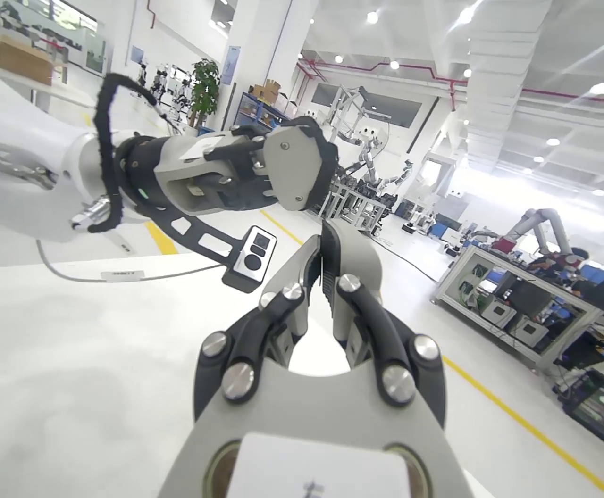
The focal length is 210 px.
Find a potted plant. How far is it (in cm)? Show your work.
Pixel: (204, 103)
Opposite edges: (192, 93), (218, 95)
Size in the image = √((218 − 192)² + (95 − 93)²) = 26 px
True size ≈ 48.8 cm
Depth = focal length × true size / size in the image = 210 × 48.8 / 26 = 394.2 cm
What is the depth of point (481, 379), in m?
1.767
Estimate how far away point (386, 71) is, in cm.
588.0
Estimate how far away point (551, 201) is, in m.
5.302
